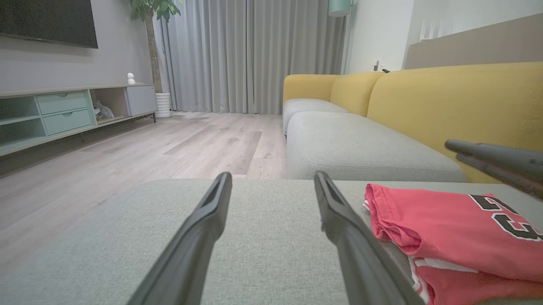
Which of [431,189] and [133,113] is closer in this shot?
[431,189]

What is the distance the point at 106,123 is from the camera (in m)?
1.900

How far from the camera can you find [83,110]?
167.0 centimetres

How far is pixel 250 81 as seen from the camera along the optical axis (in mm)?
3494

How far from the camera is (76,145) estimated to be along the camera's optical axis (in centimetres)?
176.5

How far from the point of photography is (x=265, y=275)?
0.220m

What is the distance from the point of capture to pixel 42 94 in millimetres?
1343

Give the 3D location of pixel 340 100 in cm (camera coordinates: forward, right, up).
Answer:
(220.4, 73.6, 65.0)

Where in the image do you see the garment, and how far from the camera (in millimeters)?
[445,220], 248 millimeters

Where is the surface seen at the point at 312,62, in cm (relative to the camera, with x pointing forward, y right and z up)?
(334.8, 65.9, 161.1)

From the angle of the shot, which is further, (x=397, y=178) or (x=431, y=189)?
(x=397, y=178)

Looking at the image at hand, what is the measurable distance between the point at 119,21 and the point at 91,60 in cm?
73.3

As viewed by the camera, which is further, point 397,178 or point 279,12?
point 279,12

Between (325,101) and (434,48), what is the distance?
3.832ft

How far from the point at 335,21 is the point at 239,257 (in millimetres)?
3817

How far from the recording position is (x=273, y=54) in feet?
10.940

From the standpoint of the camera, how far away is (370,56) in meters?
2.226

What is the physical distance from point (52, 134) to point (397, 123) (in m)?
2.319
